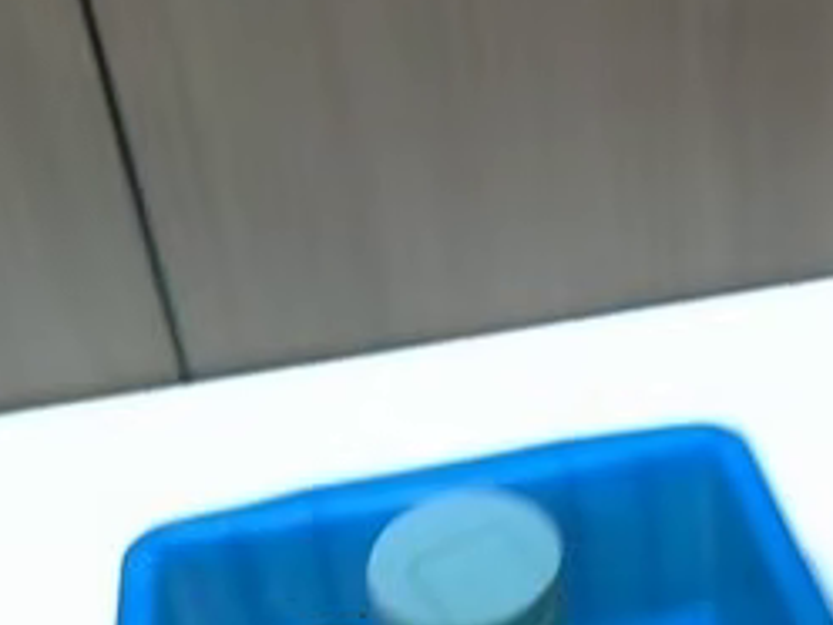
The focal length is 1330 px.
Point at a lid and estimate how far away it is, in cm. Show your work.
Position in the image: (465, 569)
Endpoints: (367, 567), (559, 567)
Span in the image = 559 − 367 = 192 px
True span ≈ 4.6 cm
Distance from the camera = focal length × true span ÷ span in the image = 1330 × 4.6 ÷ 192 = 31.9 cm
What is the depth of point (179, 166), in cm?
47.4
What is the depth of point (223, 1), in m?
0.452
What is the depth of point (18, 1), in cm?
43.4
